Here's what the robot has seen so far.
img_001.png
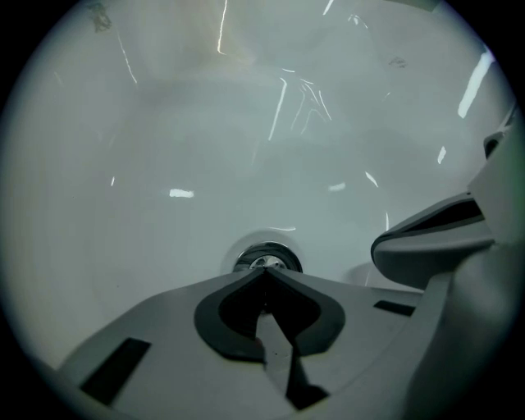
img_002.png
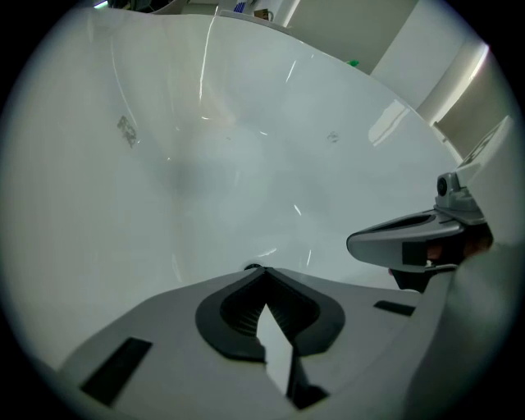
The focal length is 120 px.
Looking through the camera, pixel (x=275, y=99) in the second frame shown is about 48cm away.
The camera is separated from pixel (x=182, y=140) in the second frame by 38cm.
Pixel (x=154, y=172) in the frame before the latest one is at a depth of 10cm.
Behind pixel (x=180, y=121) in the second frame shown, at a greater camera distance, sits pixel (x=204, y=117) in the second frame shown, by 9cm.
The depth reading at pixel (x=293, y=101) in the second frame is 43cm.
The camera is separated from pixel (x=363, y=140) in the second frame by 24cm.
